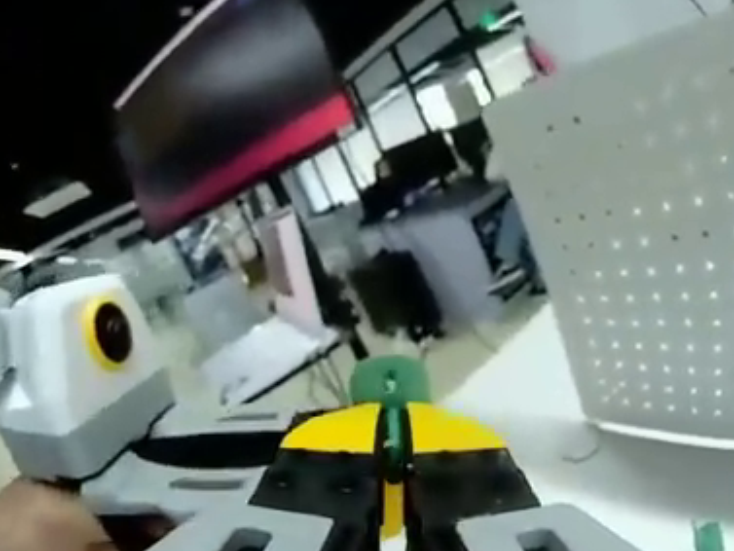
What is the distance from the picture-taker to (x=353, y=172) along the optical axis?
5557 mm

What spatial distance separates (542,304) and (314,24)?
94.81 inches

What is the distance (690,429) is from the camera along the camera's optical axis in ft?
0.96

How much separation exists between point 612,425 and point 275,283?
77.2 cm

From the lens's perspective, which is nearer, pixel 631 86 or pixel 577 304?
pixel 631 86

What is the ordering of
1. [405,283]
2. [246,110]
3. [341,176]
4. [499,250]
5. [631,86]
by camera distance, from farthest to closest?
1. [341,176]
2. [405,283]
3. [499,250]
4. [246,110]
5. [631,86]

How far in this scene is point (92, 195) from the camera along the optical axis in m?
5.07

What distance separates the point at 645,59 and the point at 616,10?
2558 mm

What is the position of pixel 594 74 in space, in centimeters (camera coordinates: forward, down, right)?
(23.0, -13.5, 15.9)

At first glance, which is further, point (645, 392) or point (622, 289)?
point (645, 392)

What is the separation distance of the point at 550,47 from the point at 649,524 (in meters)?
2.82

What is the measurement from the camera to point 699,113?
182mm

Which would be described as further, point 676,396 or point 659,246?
point 676,396

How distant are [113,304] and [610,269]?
34.0 cm

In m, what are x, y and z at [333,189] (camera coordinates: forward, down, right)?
(5.813, -1.217, -0.479)

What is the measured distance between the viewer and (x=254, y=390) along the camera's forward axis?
0.69 metres

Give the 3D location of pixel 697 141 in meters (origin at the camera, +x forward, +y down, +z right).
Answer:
(0.193, -0.078, 0.214)

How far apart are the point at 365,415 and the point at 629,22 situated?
2.79m

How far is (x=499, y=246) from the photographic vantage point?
8.131 ft

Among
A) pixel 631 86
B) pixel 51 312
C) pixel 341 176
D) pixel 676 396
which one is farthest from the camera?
pixel 341 176

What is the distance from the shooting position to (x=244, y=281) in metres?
4.42

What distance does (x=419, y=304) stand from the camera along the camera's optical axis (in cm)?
269.5

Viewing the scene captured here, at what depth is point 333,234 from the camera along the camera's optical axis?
526.4 cm
